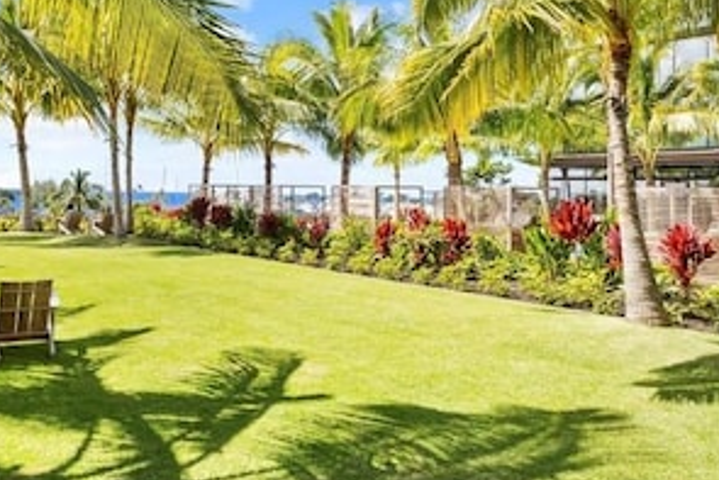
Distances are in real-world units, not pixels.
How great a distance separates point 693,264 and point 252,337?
625 centimetres

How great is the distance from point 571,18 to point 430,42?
7.35 ft

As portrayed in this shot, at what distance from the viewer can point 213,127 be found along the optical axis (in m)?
5.62

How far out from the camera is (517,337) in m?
9.57

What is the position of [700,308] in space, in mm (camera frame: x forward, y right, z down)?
(10791, 4535, 855)

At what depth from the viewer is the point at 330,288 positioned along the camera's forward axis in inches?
533

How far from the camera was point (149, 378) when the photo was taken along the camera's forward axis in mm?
7131

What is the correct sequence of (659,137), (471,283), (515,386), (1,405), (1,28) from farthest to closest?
1. (659,137)
2. (471,283)
3. (515,386)
4. (1,405)
5. (1,28)

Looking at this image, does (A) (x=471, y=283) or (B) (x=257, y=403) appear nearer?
(B) (x=257, y=403)

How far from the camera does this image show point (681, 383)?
766 cm

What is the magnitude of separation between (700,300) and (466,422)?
593cm

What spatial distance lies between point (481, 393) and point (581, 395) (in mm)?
888

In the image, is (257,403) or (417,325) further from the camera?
(417,325)

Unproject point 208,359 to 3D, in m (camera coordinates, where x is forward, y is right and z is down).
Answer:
(8.02, -1.65, 1.26)

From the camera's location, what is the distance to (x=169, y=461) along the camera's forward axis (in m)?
5.12

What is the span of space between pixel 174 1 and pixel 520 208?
13.8 m

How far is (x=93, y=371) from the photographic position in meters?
7.29

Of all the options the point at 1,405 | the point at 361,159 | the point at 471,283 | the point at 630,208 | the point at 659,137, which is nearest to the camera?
the point at 1,405

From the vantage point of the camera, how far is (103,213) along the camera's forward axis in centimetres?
2769

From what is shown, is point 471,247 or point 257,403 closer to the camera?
point 257,403

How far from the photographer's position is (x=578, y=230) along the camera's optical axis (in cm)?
1291

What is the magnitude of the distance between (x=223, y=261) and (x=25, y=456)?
41.4ft

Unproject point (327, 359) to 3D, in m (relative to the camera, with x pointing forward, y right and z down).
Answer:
(8.25, -0.38, 1.26)
